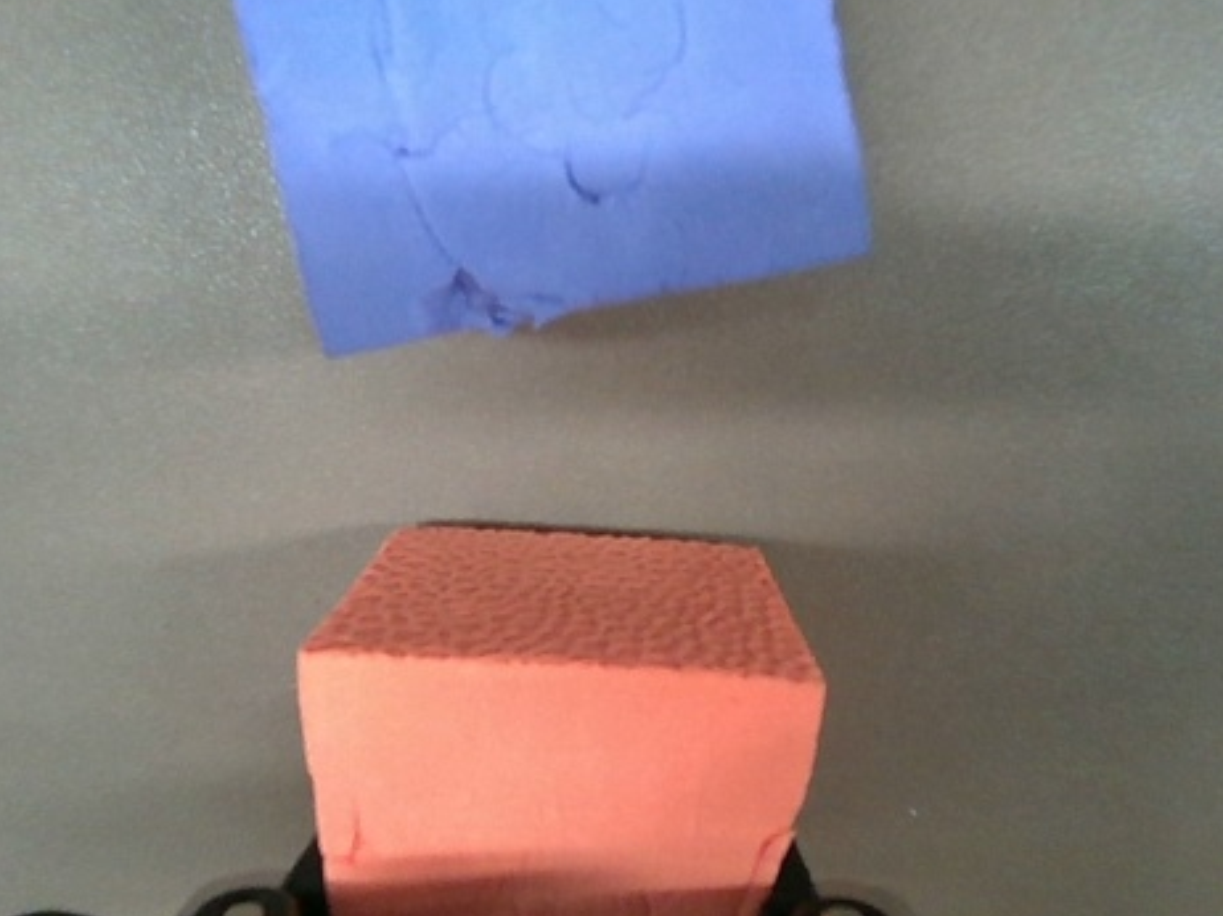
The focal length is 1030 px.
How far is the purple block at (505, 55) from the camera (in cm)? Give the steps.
Real size ≈ 6.0 cm
Opposite edges: (258, 96), (833, 3)
Apparent size = √((833 - 258)² + (96 - 3)²) = 582 px
Depth = focal length · real size / apparent size = 1030 · 6.0 / 582 = 10.6 cm
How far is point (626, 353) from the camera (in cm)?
16.8
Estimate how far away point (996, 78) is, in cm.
15.9
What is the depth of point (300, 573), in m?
0.17
